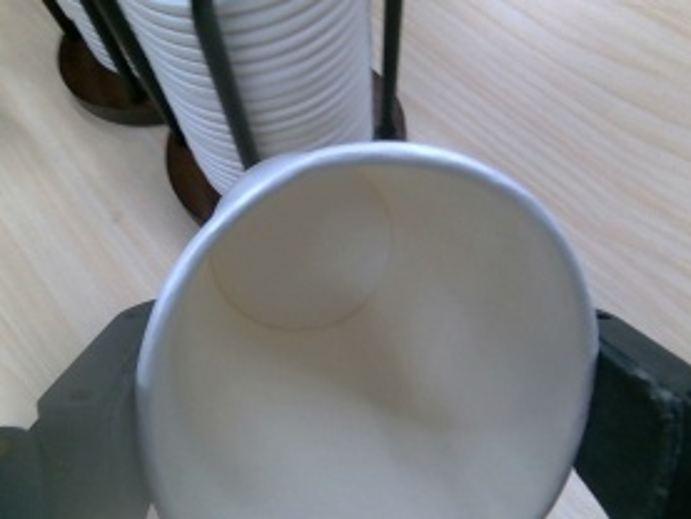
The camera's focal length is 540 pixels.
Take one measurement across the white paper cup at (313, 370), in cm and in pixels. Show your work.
Physical size ≈ 6.5 cm
Edges: (138, 370), (592, 370)
Size in the image = 592 - 138 = 454 px
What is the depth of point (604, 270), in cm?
20.7
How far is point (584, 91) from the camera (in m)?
0.241
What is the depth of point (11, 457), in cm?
6.1
